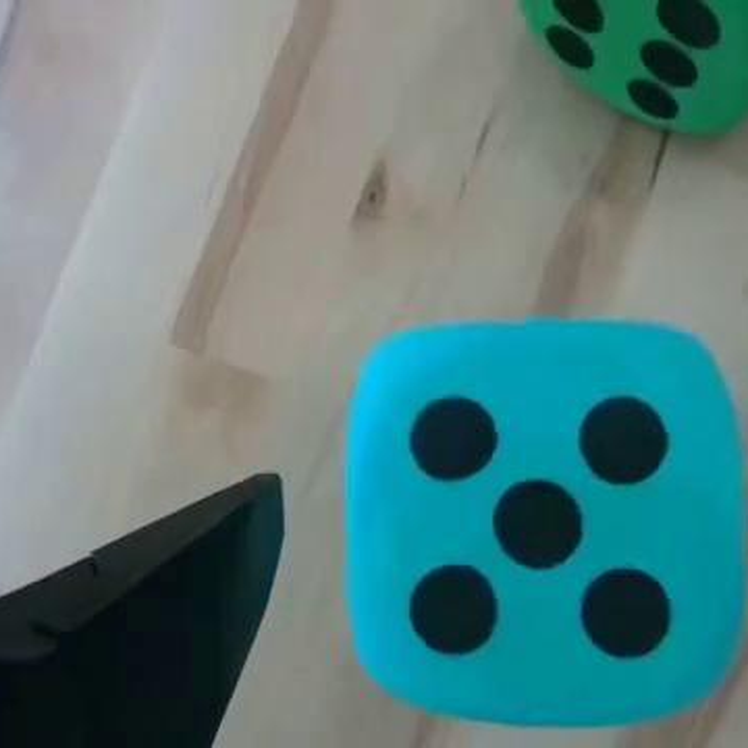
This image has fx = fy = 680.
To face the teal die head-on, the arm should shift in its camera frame down.
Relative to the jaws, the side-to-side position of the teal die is 0.4 centimetres to the right.
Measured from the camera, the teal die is 12.9 centimetres away.
